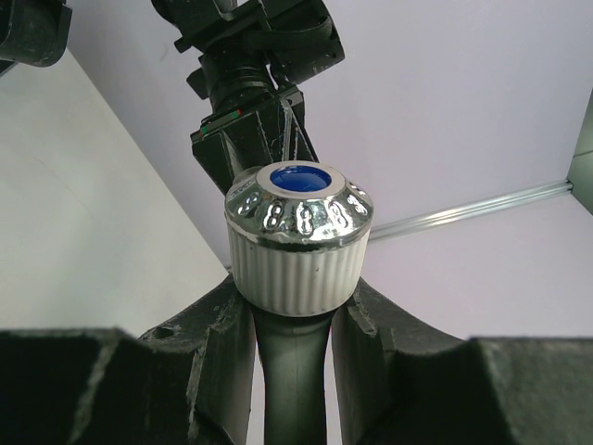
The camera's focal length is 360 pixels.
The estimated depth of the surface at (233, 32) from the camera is 298 millimeters.
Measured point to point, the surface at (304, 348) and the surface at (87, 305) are 481 millimeters apart.
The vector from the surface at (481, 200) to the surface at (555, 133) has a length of 226 millimeters.
